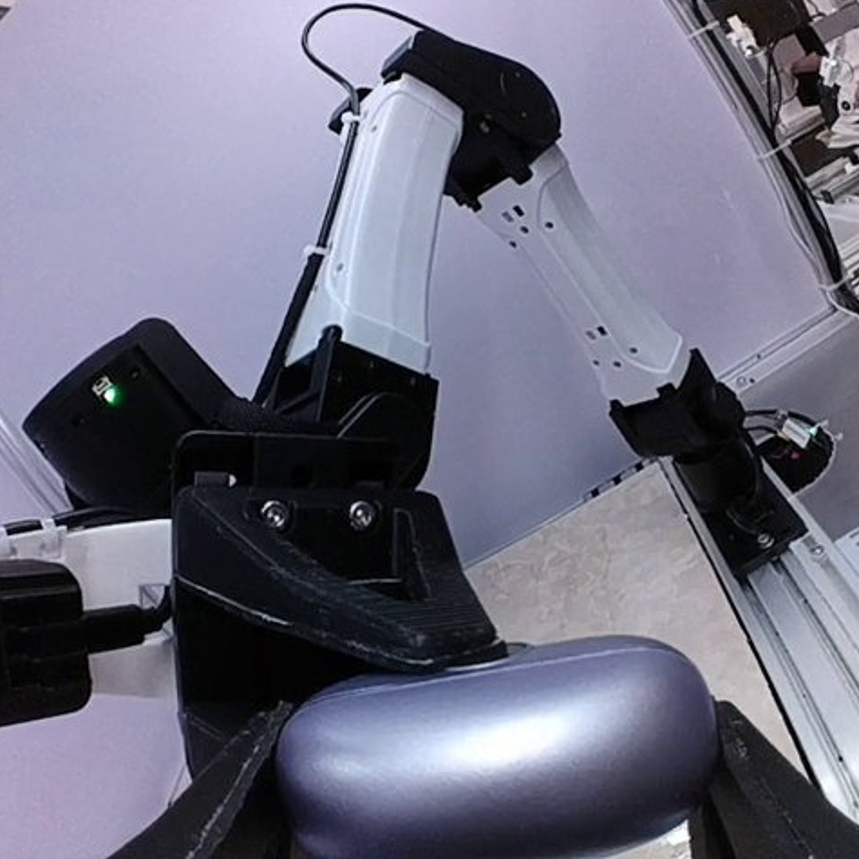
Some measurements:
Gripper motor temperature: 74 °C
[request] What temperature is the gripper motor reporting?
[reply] The gripper motor is reporting 74 °C.
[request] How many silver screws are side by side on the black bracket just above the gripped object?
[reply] Two screws
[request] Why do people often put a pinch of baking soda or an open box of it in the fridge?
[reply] It helps absorb unpleasant smells.
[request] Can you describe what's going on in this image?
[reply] A gripper with black fingers holds a shiny, rounded case in the foreground, while a white and black jointed robot arm stands behind it against a pale lavender wall.
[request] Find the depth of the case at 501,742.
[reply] 7.3 cm
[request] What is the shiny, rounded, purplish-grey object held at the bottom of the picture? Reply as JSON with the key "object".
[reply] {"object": "glasses case"}
